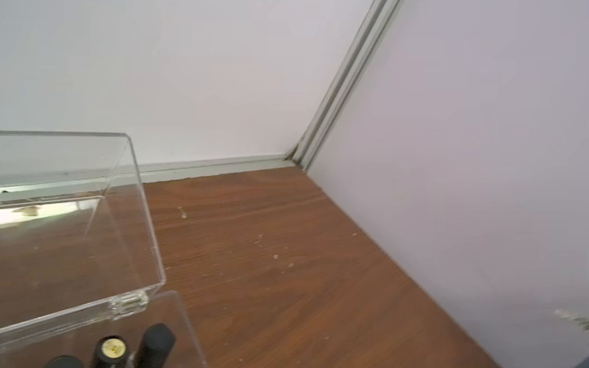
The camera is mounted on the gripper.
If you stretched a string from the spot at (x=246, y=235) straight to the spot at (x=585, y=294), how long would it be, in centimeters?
43.7 centimeters

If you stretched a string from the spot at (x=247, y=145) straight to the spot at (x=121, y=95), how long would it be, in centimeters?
23.1 centimeters

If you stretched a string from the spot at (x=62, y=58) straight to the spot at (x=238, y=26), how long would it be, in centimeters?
20.1 centimeters

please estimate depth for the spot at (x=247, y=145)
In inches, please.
24.6 inches

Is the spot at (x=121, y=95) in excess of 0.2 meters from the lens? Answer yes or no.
Yes

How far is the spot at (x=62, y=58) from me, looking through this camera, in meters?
0.365 meters

